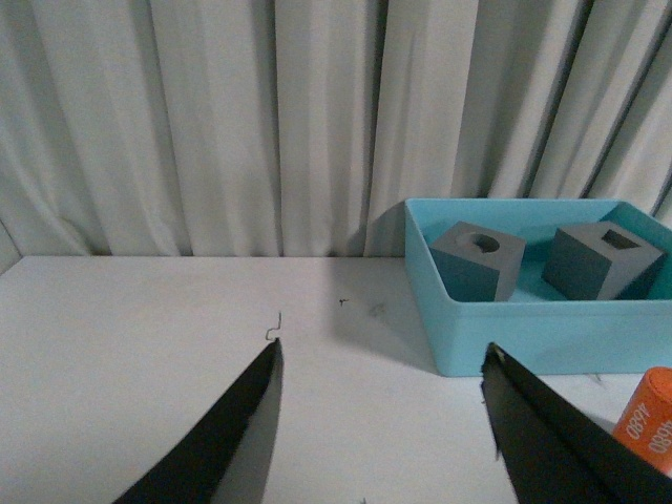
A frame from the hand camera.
forward end effector travel left to the blue box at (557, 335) = 232 mm
claw tip to the orange cylinder distance = 352 mm
lateral correction for the blue box = right by 204 mm
